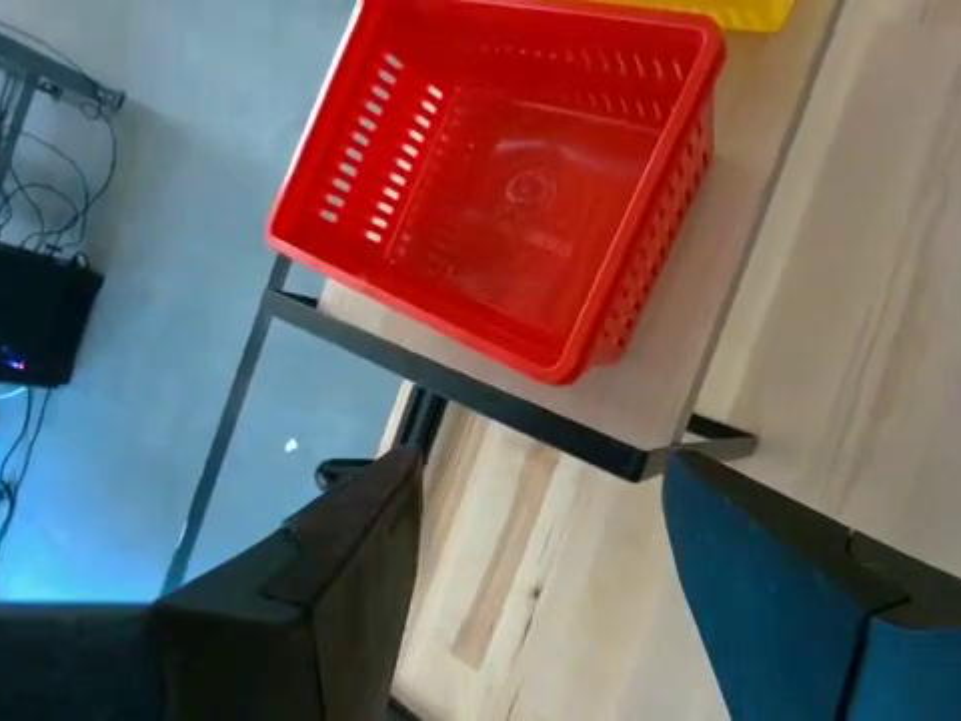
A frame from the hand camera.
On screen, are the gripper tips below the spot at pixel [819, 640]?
no
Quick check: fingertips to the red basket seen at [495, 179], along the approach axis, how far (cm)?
19.9cm
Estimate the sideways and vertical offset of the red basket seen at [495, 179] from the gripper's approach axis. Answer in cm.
1.2cm left; 3.6cm up
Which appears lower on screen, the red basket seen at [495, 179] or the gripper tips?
the gripper tips
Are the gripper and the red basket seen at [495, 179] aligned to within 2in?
yes
